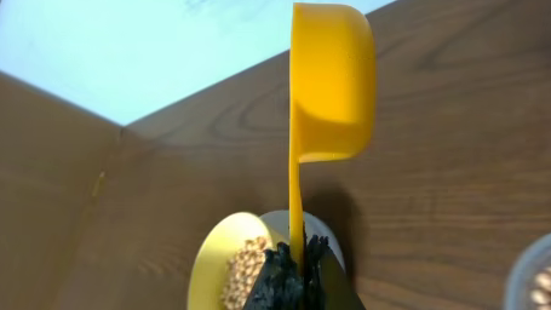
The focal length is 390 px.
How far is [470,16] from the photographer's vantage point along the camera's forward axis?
363 mm

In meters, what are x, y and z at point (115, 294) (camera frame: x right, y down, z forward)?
(-0.279, 0.244, 0.704)

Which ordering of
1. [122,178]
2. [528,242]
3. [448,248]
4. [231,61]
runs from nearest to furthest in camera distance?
[528,242], [448,248], [231,61], [122,178]

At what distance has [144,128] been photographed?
948 mm

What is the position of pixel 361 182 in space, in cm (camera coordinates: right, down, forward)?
(8.5, 2.7, 38.5)

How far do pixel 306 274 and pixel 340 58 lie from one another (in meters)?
0.059

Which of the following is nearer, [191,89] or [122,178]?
[191,89]

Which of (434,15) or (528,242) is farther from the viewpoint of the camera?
(434,15)

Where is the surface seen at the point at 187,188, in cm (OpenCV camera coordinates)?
(-14.6, 5.5, 66.1)

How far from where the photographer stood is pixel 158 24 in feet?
2.009

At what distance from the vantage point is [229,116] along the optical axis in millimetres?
649

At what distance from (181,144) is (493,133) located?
568 mm

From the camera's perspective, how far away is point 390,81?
0.407 m

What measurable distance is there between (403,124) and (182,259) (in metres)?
0.380

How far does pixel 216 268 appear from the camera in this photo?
0.396 m

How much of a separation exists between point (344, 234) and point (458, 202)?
11.3cm

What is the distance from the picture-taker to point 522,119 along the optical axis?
0.290 meters

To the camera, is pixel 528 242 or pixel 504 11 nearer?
pixel 528 242

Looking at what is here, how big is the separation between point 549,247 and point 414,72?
0.240 metres

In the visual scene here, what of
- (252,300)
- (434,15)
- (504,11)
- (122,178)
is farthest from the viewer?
(122,178)

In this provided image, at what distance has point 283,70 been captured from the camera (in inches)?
22.73

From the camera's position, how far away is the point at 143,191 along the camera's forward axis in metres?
0.796

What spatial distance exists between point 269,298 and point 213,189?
527 mm
